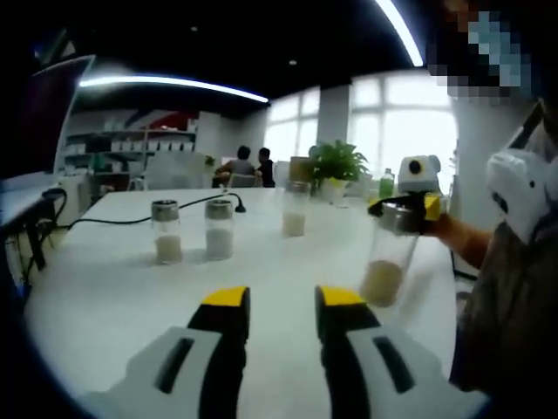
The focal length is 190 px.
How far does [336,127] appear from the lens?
2788 mm

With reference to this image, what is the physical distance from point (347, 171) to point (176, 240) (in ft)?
3.26

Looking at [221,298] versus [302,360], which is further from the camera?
[302,360]

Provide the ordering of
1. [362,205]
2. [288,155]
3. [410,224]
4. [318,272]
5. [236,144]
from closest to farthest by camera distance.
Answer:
[410,224] < [318,272] < [362,205] < [288,155] < [236,144]

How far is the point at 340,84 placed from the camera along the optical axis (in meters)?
2.58

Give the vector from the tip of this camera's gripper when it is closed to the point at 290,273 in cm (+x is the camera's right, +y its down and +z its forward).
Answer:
(1.6, 5.0, 14.2)

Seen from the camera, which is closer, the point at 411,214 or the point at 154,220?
the point at 411,214

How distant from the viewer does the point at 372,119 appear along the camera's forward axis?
229.9 centimetres

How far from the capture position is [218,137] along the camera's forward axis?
481.5 centimetres

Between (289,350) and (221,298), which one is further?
(289,350)

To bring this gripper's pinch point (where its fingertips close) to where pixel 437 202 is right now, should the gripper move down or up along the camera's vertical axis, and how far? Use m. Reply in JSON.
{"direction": "up", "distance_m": 0.057}

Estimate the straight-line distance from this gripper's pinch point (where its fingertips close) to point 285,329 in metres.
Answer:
0.08

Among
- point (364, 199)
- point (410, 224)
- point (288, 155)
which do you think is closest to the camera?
point (410, 224)

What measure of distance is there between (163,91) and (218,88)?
2.06m

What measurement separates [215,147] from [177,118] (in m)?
1.47

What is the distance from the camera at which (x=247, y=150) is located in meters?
2.71

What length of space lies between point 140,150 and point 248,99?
10.867 feet

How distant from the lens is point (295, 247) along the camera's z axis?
365mm

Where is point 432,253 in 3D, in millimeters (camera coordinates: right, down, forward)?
(400, 123, 354)

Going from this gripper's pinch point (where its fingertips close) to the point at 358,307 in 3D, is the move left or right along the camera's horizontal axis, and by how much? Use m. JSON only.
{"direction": "right", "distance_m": 0.044}

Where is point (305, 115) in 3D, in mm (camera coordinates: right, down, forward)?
(471, -1841, 3324)

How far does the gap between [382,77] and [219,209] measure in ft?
10.38

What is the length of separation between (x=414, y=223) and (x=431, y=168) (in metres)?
0.15

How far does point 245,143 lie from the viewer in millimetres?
4957

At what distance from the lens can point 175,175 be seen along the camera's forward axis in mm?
1301

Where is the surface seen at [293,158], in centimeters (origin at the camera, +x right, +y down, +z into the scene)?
(7.9, -34.6, 125.7)

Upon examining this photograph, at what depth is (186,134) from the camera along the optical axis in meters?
4.16
